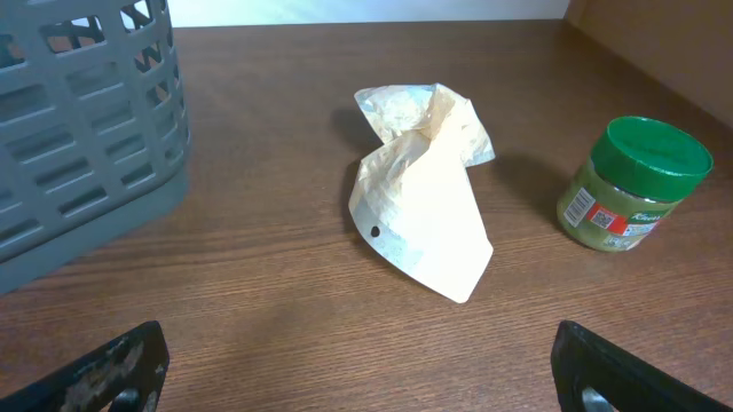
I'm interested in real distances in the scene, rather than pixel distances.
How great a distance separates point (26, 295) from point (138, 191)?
0.301ft

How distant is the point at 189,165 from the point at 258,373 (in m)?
0.198

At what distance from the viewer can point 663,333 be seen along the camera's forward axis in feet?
0.812

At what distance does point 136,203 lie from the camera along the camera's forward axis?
256 mm

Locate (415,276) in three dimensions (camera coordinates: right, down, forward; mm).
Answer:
(35, 48, 250)

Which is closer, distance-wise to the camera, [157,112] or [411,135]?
[157,112]

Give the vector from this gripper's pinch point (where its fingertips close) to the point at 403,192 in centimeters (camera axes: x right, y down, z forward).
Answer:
(2.6, -4.2, 14.6)

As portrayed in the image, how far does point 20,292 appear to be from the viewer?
0.235 metres

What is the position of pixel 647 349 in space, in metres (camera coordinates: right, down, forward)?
(0.185, 0.094, 0.239)

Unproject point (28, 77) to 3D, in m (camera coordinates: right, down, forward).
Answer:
(-0.145, -0.055, 0.159)

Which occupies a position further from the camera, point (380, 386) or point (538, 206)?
point (538, 206)

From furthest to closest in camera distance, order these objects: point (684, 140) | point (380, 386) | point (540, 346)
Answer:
point (684, 140) > point (540, 346) > point (380, 386)

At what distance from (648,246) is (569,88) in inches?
10.27

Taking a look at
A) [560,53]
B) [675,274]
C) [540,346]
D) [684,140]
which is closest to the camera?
[540,346]

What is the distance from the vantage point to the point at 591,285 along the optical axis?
0.270m

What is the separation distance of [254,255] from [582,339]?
225mm

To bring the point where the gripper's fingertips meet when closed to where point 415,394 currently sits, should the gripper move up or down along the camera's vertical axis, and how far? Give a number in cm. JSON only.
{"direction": "down", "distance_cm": 7.3}

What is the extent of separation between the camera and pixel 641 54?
1.777 feet

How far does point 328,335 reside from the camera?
0.231 metres

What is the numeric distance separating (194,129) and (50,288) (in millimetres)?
183

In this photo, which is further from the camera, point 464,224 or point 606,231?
point 606,231

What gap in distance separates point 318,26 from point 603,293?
19.93 inches

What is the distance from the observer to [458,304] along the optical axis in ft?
0.827

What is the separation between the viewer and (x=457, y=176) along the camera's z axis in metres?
0.250

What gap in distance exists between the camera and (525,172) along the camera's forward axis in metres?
0.355

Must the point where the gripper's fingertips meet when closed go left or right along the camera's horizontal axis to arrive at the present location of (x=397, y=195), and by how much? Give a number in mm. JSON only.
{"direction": "right", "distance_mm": 23}

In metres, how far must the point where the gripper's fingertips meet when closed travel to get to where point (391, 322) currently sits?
0.152
